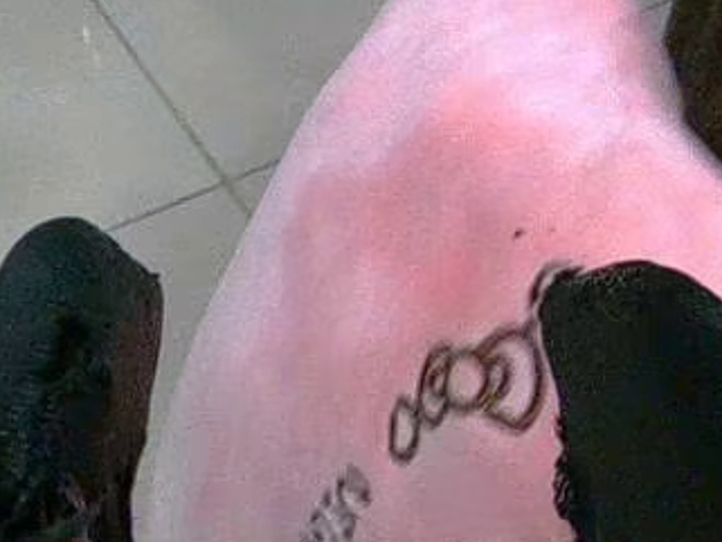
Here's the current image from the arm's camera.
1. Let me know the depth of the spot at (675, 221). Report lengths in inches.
7.4 in
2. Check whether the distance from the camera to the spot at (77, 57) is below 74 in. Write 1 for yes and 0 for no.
1
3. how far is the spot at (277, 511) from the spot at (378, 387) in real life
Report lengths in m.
0.079 m
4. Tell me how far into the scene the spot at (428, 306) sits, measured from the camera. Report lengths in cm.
24.9 cm
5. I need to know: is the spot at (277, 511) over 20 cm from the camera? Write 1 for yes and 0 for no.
1
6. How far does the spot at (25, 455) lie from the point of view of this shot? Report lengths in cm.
6.4 cm
